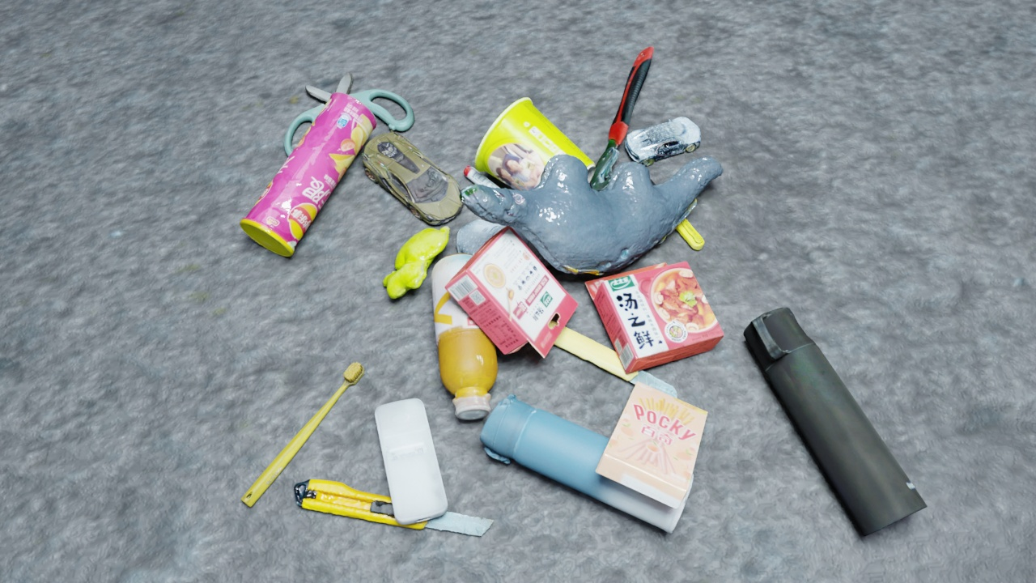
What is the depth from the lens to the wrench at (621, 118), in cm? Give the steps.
Edges: (649, 46), (596, 190)
Physical size across the line of sight ≈ 20.7 cm
Size in pixels = √((649 − 596)² + (190 − 46)²) = 153 px
Focal length ≈ 740 px
Distance from the camera = focal length × physical size ÷ size in pixels = 740 × 20.7 ÷ 153 = 100.1 cm
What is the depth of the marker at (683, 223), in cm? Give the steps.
Edges: (695, 200), (656, 244)
Physical size across the line of sight ≈ 7.5 cm
Size in pixels = √((695 − 656)² + (244 − 200)²) = 59 px
Distance from the camera = focal length × physical size ÷ size in pixels = 740 × 7.5 ÷ 59 = 94.1 cm
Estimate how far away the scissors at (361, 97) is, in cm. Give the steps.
Edges: (283, 140), (414, 114)
Physical size across the line of sight ≈ 18.2 cm
Size in pixels = √((414 − 283)² + (140 − 114)²) = 134 px
Distance from the camera = focal length × physical size ÷ size in pixels = 740 × 18.2 ÷ 134 = 100.5 cm
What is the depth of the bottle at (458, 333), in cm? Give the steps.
Edges: (454, 253), (475, 420)
Physical size across the line of sight ≈ 19.0 cm
Size in pixels = √((475 − 454)² + (420 − 253)²) = 168 px
Distance from the camera = focal length × physical size ÷ size in pixels = 740 × 19.0 ÷ 168 = 83.7 cm
